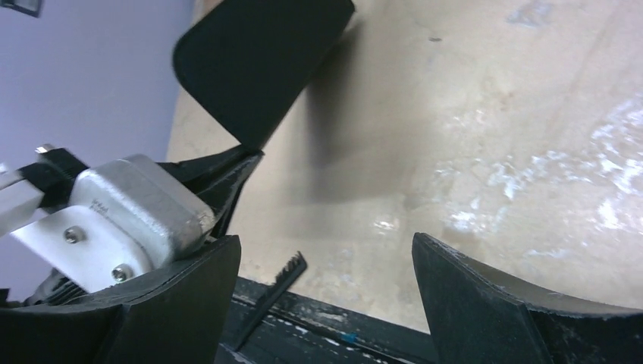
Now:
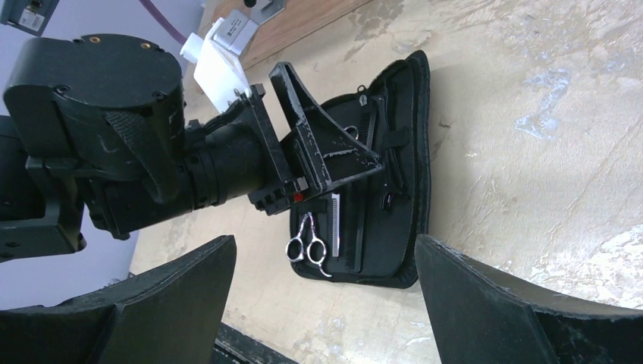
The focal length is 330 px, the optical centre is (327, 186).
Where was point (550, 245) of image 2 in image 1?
[549, 131]
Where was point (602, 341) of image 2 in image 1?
on the gripper
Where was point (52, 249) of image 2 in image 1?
moved
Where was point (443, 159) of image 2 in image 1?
[436, 72]
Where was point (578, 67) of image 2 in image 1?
out of view
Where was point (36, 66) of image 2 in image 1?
moved
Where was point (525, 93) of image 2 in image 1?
out of view
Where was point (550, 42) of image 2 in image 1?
out of view
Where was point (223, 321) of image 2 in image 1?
[239, 274]
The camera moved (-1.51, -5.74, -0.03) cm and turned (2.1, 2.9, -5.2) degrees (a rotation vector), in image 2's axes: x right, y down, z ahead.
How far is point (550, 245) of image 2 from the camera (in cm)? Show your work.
Same point in image 1: (549, 131)
Lens distortion: small
With the camera's turn undone = (549, 131) rotated by (-2.1, -2.9, 5.2) degrees = (528, 164)
Parallax in y = 164 - 245 = -81 px
Pixels from centre = 164 - 186 = -22 px
Depth = (focal length · move down - pixels from centre · move ahead) / parallax = (330 · (-5.74) - (-22) · (-0.03)) / (-81) = (-1894.2 - 0.66) / (-81) = -1894.86 / (-81) = 23.4 cm
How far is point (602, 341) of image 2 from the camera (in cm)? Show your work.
Same point in image 1: it moves with the camera, so can't triangulate
Depth by eye ≈ 4.8 cm
